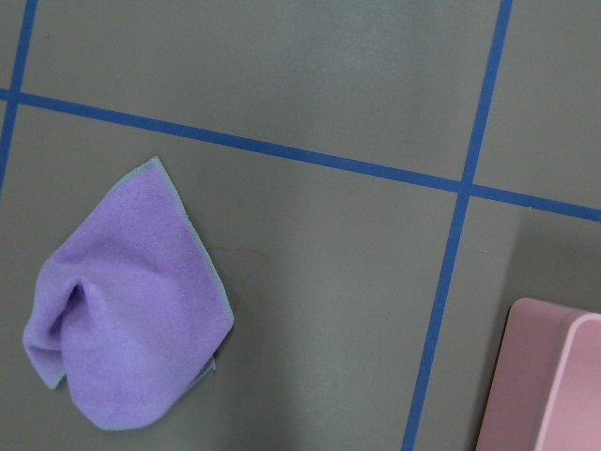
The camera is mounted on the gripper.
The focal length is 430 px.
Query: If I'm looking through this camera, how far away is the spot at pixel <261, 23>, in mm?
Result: It's 367 millimeters away.
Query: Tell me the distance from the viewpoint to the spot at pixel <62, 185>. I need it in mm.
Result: Its depth is about 376 millimeters.
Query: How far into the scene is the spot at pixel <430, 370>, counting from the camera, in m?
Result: 0.376 meters or so.
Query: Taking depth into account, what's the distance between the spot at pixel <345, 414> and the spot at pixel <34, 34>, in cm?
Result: About 42.5 centimeters apart.
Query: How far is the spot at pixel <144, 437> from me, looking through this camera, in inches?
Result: Looks like 15.1 inches.
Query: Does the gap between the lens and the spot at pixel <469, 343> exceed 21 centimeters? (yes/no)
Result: yes
